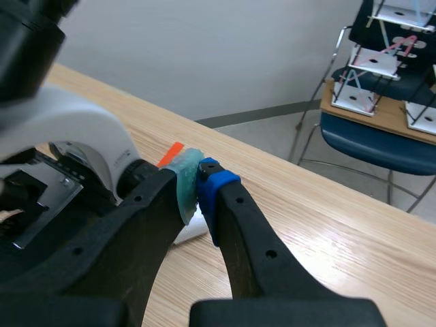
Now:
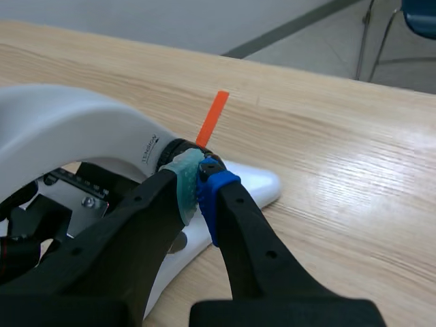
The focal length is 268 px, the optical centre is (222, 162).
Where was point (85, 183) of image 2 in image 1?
[65, 168]
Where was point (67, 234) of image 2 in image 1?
[38, 202]
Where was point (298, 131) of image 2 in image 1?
hidden
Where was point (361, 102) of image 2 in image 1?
[280, 173]
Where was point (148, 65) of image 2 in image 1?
[120, 108]
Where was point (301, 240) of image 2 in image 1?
[220, 270]
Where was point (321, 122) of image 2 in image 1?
[250, 182]
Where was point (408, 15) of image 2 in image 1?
[323, 130]
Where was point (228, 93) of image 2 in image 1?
[184, 145]
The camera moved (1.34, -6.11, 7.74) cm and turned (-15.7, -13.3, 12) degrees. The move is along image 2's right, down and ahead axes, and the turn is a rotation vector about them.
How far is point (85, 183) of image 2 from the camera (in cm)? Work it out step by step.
Match in image 1: (65, 168)
Lens distortion: small
Corrected for the turn = (65, 168) rotated by (15.7, 13.3, -12) degrees = (135, 121)
Parallax in y = 121 - 183 = -62 px
Pixels from centre = 121 - 162 = -41 px
Depth = (focal length × move down - pixels from centre × move ahead) / parallax = (268 × (-6.11) - (-41) × 7.74) / (-62) = (-1637.48 - (-317.34)) / (-62) = -1320.14 / (-62) = 21.3 cm
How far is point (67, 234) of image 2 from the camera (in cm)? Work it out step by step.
Match in image 1: (38, 202)
Lens distortion: small
Corrected for the turn = (38, 202) rotated by (15.7, 13.3, -12) degrees = (124, 155)
Parallax in y = 155 - 234 = -79 px
Pixels from centre = 155 - 162 = -7 px
Depth = (focal length × move down - pixels from centre × move ahead) / parallax = (268 × (-6.11) - (-7) × 7.74) / (-79) = (-1637.48 - (-54.18)) / (-79) = -1583.3 / (-79) = 20.0 cm
